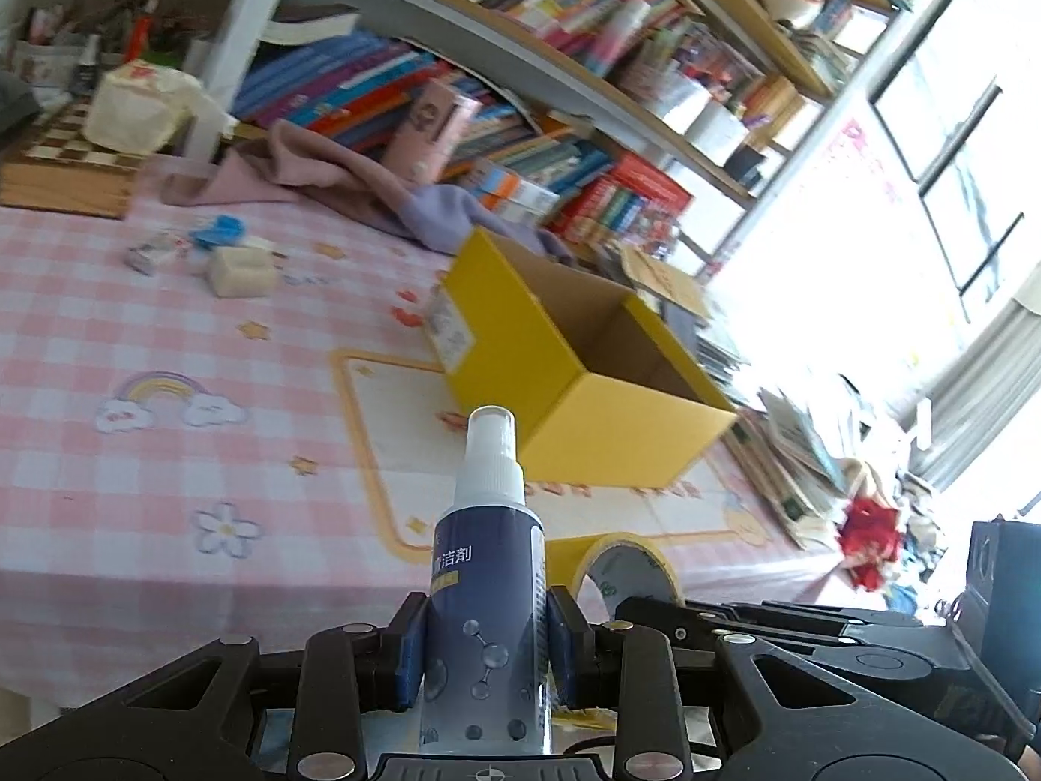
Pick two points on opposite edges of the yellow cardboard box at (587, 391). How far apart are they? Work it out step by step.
Actual size ≈ 31.6 cm
Endpoints: (458, 254), (672, 481)
Size in the image = √((672 - 458)² + (481 - 254)²) = 312 px
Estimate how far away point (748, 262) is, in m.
1.494
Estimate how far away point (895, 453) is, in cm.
245.6
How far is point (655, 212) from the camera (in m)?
0.958
